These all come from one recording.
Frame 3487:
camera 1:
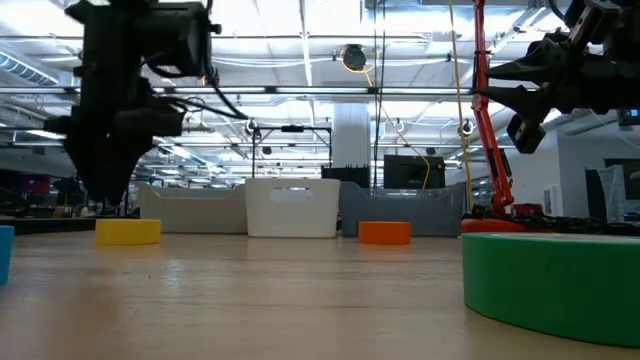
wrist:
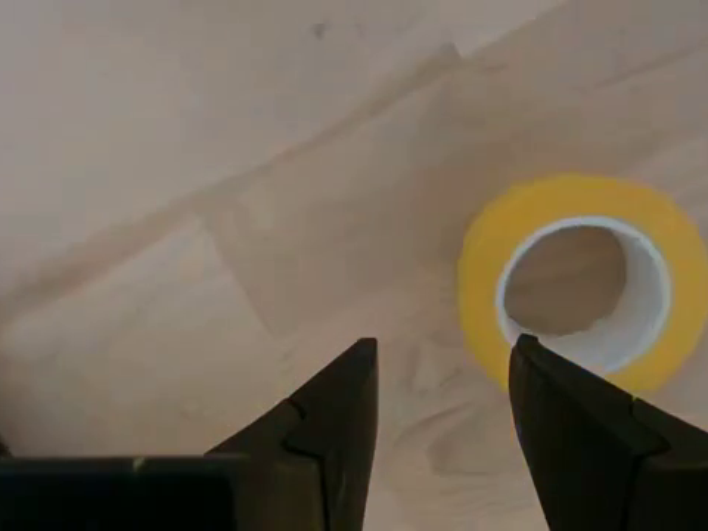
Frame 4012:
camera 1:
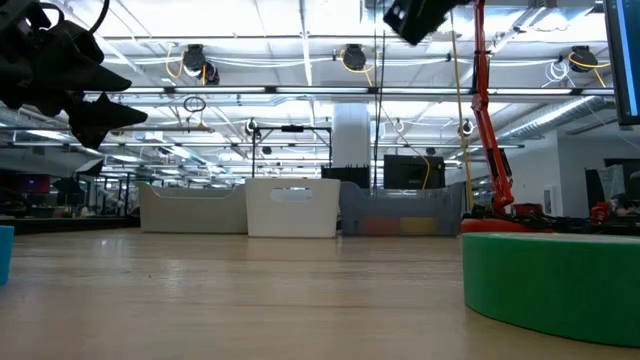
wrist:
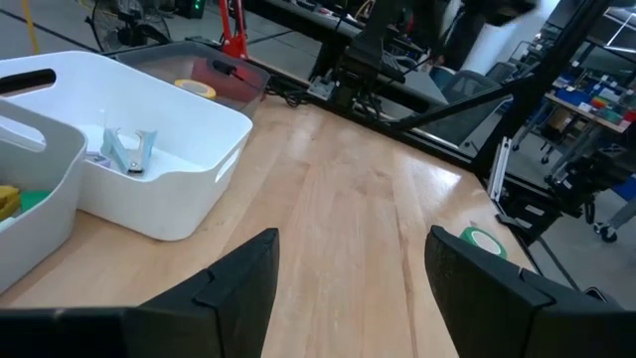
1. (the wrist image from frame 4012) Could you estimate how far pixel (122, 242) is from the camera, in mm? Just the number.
258
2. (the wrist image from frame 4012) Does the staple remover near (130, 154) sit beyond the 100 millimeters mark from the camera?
yes
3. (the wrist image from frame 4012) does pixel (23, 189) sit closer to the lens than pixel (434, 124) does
yes
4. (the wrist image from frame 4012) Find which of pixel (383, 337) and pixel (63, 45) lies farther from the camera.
pixel (63, 45)
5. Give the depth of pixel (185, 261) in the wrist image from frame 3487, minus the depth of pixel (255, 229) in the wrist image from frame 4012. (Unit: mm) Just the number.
-164
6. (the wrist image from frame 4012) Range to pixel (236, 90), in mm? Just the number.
542
